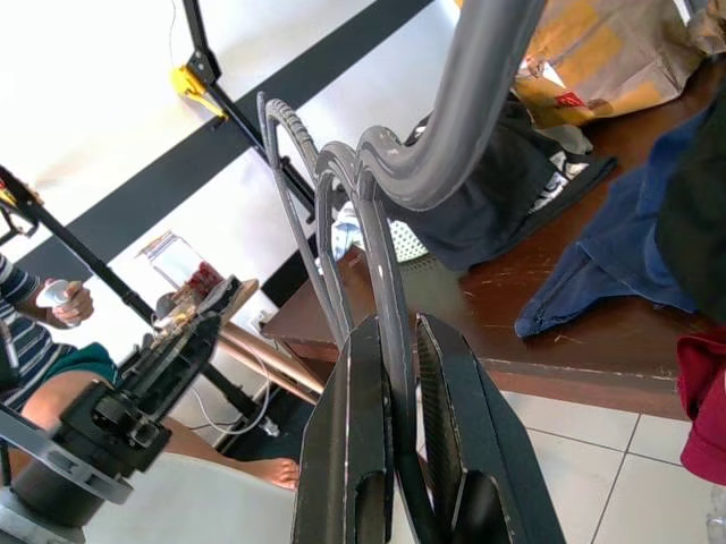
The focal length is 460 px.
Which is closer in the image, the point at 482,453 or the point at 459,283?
the point at 482,453

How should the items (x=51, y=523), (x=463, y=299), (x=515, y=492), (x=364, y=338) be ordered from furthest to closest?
(x=463, y=299)
(x=51, y=523)
(x=364, y=338)
(x=515, y=492)

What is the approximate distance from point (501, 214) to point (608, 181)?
115 mm

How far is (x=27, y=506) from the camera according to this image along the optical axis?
25.1cm

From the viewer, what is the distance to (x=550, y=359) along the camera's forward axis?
1.106 ft

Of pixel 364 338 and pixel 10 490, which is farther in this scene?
pixel 10 490

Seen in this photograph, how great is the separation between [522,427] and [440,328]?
2.4 cm

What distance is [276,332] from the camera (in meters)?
0.83

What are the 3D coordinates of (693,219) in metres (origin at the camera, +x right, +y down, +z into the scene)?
(0.173, -0.025, 0.239)

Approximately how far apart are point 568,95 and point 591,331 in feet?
1.18

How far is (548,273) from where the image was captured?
0.43 metres

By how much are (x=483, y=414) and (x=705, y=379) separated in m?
0.23

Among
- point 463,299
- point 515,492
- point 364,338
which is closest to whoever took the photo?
point 515,492

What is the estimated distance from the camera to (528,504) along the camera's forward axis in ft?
0.20

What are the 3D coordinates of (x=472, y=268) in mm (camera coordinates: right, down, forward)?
(126, 1, 532)

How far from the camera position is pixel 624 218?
1.282 feet

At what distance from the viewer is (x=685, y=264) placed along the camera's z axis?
0.802ft

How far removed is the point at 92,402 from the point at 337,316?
189mm

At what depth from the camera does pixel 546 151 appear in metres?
0.58

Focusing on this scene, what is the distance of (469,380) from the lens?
78 millimetres

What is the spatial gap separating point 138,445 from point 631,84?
615mm

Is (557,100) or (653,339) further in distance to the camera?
(557,100)

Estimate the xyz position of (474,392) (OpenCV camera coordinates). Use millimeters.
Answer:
(18, 21, 75)
